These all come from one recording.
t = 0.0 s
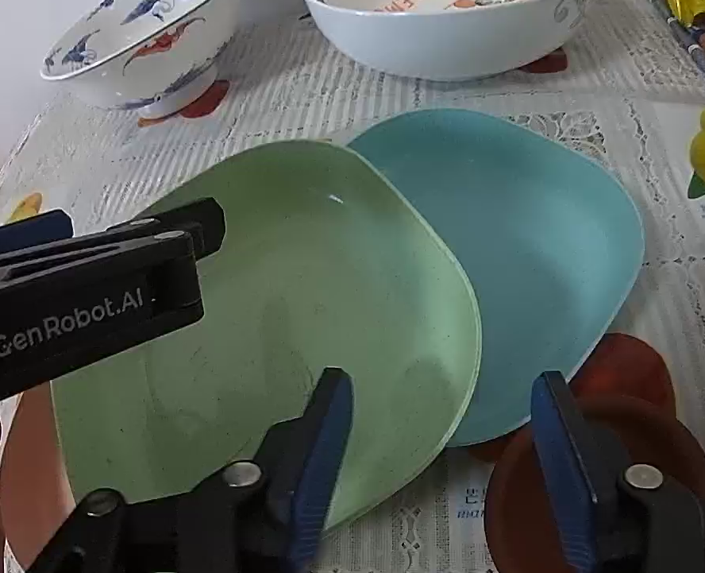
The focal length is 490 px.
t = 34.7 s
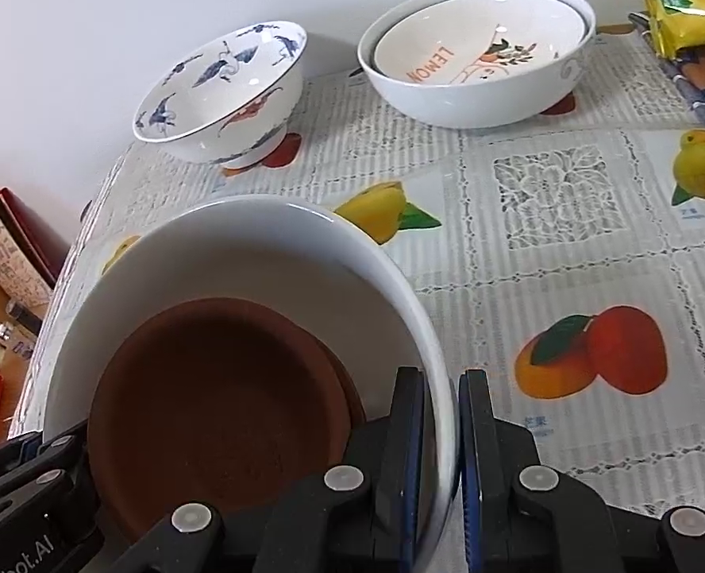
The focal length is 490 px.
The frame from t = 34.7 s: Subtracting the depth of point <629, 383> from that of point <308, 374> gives -4.0 in.
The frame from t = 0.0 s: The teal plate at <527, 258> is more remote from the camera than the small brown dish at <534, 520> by 2.7 in.
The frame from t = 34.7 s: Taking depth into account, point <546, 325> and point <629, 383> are 2.3 in apart.
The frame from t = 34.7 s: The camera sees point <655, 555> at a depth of 2.3 in.
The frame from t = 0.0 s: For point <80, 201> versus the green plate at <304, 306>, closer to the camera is the green plate at <304, 306>.
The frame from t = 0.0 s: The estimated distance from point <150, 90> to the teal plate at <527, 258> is 10.5 in.
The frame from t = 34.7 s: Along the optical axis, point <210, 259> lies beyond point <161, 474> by 1.0 in.
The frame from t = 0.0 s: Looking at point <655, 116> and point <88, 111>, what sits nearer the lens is point <655, 116>.
